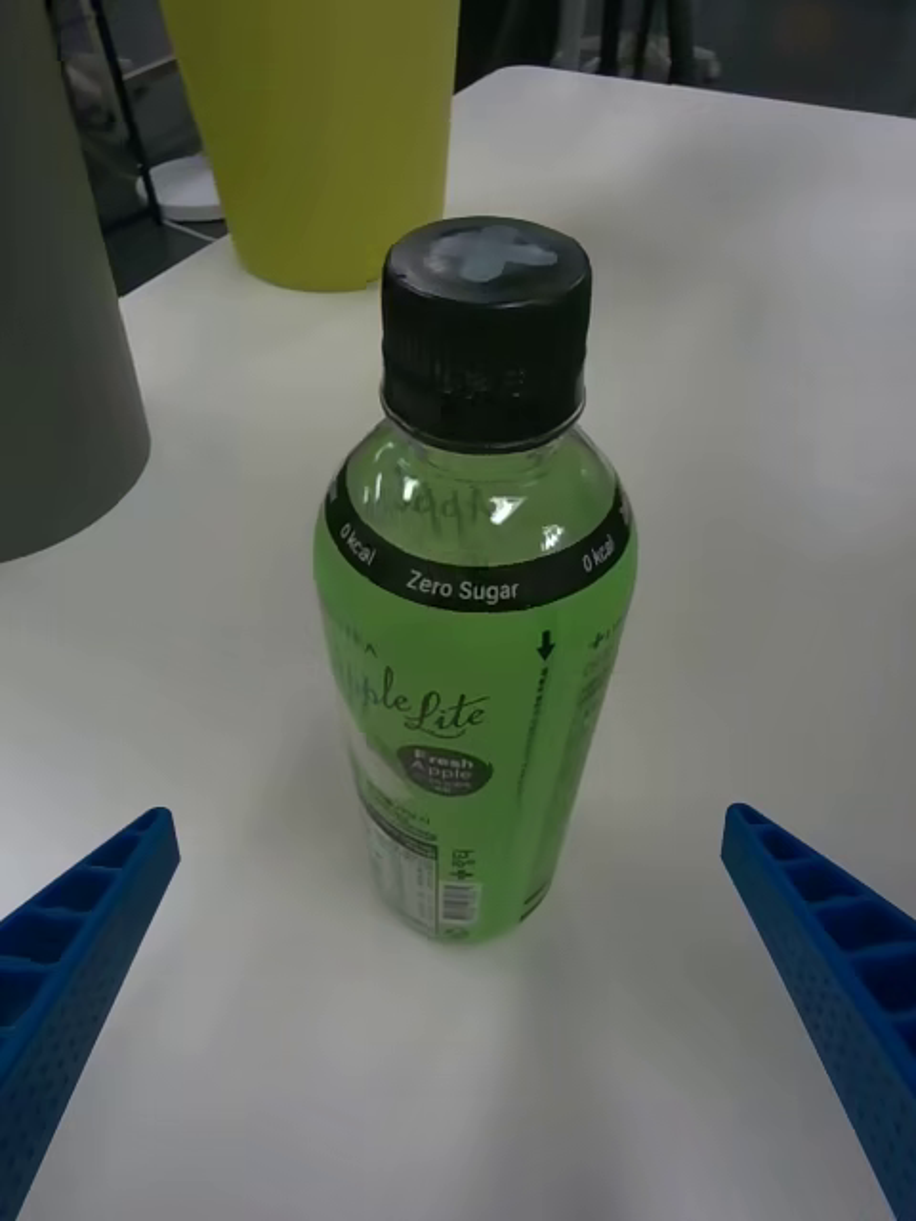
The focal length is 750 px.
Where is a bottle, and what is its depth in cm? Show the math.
Pixel: (479, 668)
Edges: (314, 538), (625, 617)
Size in pixels = √((625 − 314)² + (617 − 538)²) = 321 px
Real size ≈ 5.9 cm
Distance = focal length × real size / size in pixels = 750 × 5.9 / 321 = 13.8 cm
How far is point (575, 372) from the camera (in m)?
0.110
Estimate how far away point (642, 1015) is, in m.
0.229
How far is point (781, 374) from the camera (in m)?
0.466
